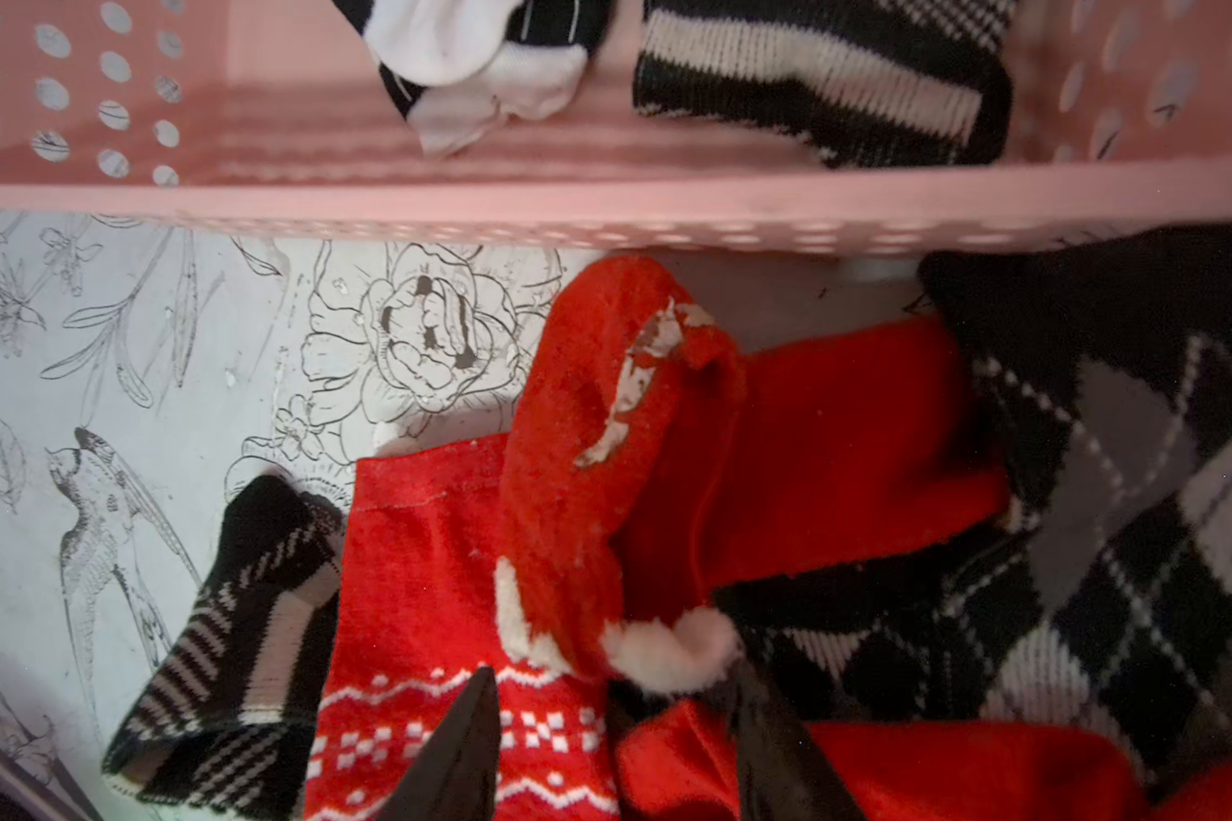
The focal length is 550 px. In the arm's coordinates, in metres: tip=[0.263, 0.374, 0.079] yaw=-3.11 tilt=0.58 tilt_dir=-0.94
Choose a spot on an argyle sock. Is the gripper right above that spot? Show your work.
Argyle sock: at (1165, 451)
Spot straight below the gripper: (699, 575)
Offset right in the image ≈ 0.088 m
Offset up in the image ≈ 0.041 m
Image right, in the arm's axes = (cos(yaw), sin(yaw)) = (cos(-3.11), sin(-3.11)) = (-1.000, -0.032)
Image up, in the arm's axes = (-sin(yaw), cos(yaw)) = (0.032, -1.000)
Move = offset right × image right + offset up × image up = 0.088 × (-1.000, -0.032) + 0.041 × (0.032, -1.000) = (-0.087, -0.044) m
Goal = tip + move = (0.263, 0.374) + (-0.087, -0.044) = (0.176, 0.330) m
Distance to move = √((-0.087)² + (-0.044)²) = 0.097 m
Lined up (within 0.02 m)? 0.097 ≥ 0.02, so no
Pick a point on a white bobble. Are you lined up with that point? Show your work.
White bobble: at (671, 651)
Spot straight below the gripper: (699, 575)
Offset right in the image ≈ 0.010 m, ignoring height (the point only appears left of the landing spot because of the viewpoint)
Offset up in the image ≈ 0.011 m, ignoring height (the point only appears below the landing spot because of the viewpoint)
Image right, in the arm's axes = (cos(yaw), sin(yaw)) = (cos(-3.11), sin(-3.11)) = (-1.000, -0.032)
Image up, in the arm's axes = (-sin(yaw), cos(yaw)) = (0.032, -1.000)
Move = offset right × image right + offset up × image up = 0.010 × (-1.000, -0.032) + 0.011 × (0.032, -1.000) = (-0.010, -0.011) m
Goal = tip + move = (0.263, 0.374) + (-0.010, -0.011) = (0.253, 0.363) m
Distance to move = √((-0.010)² + (-0.011)²) = 0.015 m
Lined up (within 0.02 m)? 0.015 < 0.02, so yes
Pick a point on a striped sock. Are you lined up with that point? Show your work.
Striped sock: at (230, 652)
Spot straight below the gripper: (699, 575)
Offset right in the image ≈ -0.130 m
Offset up in the image ≈ -0.022 m
Image right, in the arm's axes = (cos(yaw), sin(yaw)) = (cos(-3.11), sin(-3.11)) = (-1.000, -0.032)
Image up, in the arm's axes = (-sin(yaw), cos(yaw)) = (0.032, -1.000)
Move = offset right × image right + offset up × image up = -0.130 × (-1.000, -0.032) + (-0.022) × (0.032, -1.000) = (0.129, 0.026) m
Goal = tip + move = (0.263, 0.374) + (0.129, 0.026) = (0.392, 0.400) m
Distance to move = √(0.129² + 0.026²) = 0.132 m
Lined up (within 0.02 m)? 0.132 ≥ 0.02, so no
